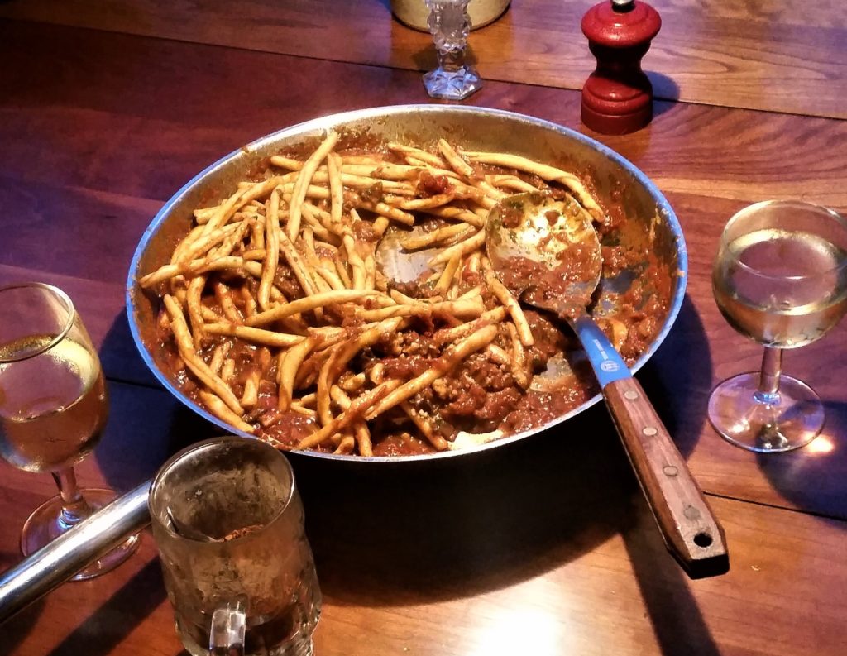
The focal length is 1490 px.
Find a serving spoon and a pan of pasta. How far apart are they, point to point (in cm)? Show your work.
Serving spoon: pixel (567, 289), depth ≈ 85.1 cm
Pan of pasta: pixel (390, 283), depth ≈ 88.3 cm
Gap across the image ≈ 10.2 cm
Depth gap = 88.3 - 85.1 = 3.2 cm
Distance = √(gap across the image² + depth gap²) = √(10.2² + 3.2²) = 10.7 cm
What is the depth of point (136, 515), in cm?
68.3
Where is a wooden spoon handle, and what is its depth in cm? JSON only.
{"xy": [667, 482], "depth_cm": 66.5}
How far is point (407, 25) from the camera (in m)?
1.143
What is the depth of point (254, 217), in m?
0.904
